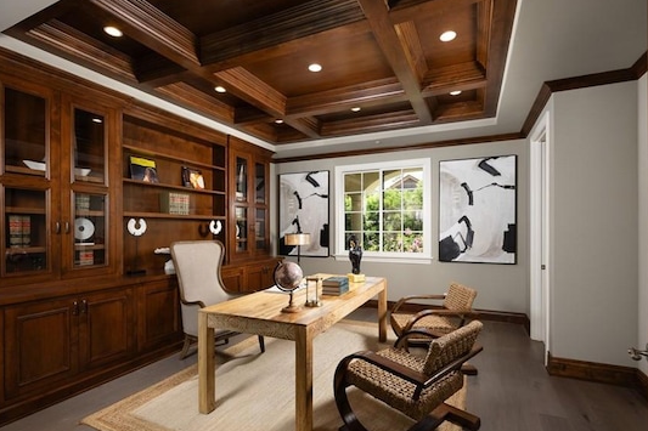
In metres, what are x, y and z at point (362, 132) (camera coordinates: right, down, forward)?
(0.53, -1.10, 4.48)

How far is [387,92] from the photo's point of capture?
3.33 meters

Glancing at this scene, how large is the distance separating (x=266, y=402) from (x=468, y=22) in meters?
3.07

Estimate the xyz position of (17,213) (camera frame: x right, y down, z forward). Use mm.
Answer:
(-2182, -10, 2436)

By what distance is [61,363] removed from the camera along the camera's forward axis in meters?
2.46

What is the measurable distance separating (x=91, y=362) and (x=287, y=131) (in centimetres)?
358

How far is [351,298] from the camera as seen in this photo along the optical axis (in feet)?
8.76

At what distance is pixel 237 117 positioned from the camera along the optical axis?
166 inches

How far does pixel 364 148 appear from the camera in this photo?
16.8ft

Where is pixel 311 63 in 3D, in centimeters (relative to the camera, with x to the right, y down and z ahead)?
(-10, -134, 300)

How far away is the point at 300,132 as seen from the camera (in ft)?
15.9

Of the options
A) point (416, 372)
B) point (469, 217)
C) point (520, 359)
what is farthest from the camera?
point (469, 217)

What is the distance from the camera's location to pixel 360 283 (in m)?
3.32

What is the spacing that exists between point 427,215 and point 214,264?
9.75ft

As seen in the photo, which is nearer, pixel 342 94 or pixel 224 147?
pixel 342 94

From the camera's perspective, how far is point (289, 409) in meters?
2.22

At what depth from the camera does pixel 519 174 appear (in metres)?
4.18

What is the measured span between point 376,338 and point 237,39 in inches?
125

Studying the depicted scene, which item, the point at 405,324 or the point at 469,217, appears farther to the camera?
the point at 469,217

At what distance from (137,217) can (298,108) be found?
2075 mm

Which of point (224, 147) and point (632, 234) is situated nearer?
point (632, 234)

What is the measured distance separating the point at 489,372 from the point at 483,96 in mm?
2726

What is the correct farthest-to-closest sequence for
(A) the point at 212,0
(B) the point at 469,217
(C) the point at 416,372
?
(B) the point at 469,217 → (A) the point at 212,0 → (C) the point at 416,372
